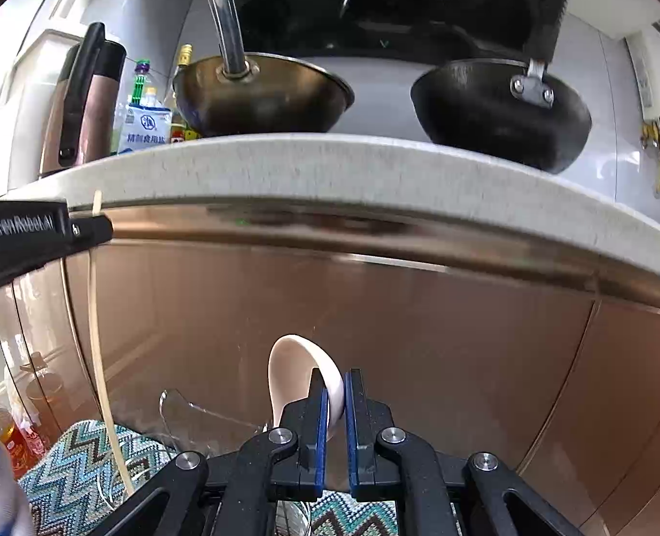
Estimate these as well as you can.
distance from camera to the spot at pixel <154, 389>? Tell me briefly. The spot at pixel <154, 389> lies at roughly 0.271 m from the camera.
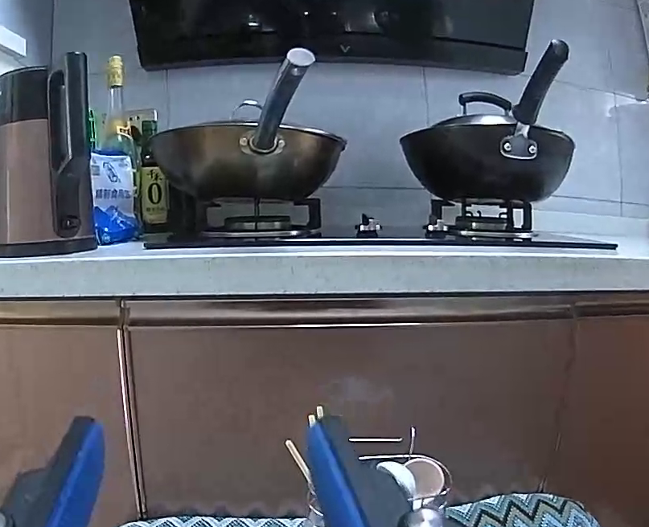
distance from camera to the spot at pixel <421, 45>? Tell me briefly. The spot at pixel <421, 45> lies at roughly 1.039 m from the camera.
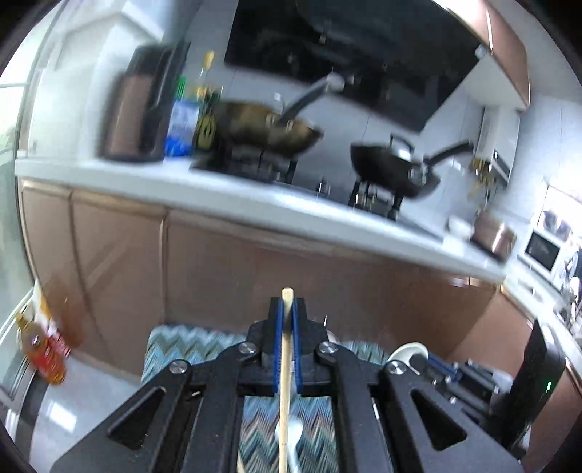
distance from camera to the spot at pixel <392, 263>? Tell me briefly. The spot at pixel <392, 263> lies at roughly 0.455 m from the camera.
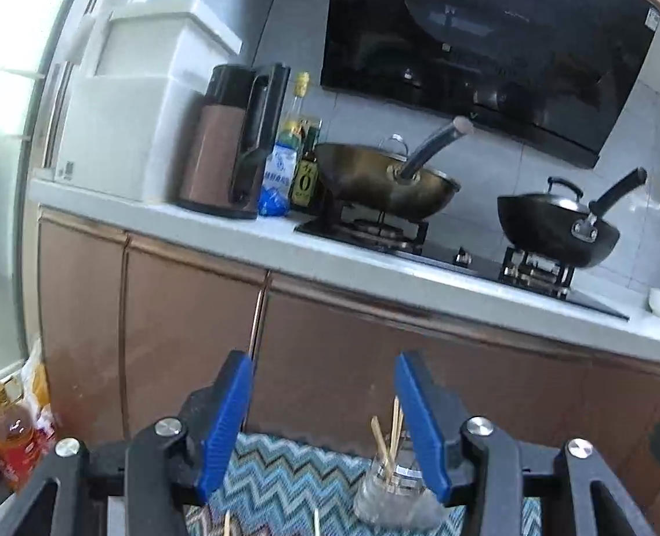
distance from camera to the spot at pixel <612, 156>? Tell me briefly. The spot at pixel <612, 156> lies at roughly 0.906 m from the camera.
